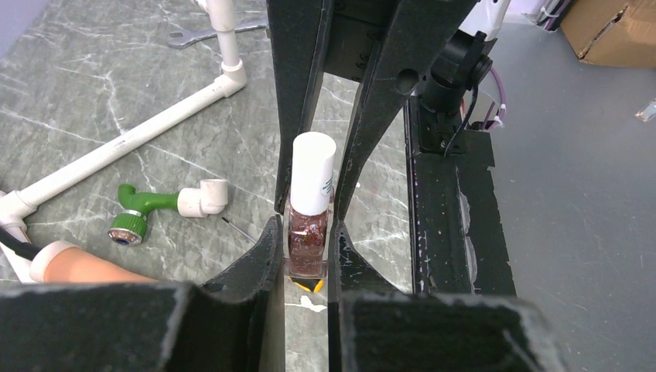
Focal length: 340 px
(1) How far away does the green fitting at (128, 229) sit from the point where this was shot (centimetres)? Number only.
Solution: 39.6
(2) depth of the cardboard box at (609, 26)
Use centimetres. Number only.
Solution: 56.7
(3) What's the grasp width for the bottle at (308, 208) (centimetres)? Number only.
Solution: 1.7
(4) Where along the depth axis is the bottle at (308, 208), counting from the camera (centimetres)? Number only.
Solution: 12.9
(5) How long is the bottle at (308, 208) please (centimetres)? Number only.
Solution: 5.6
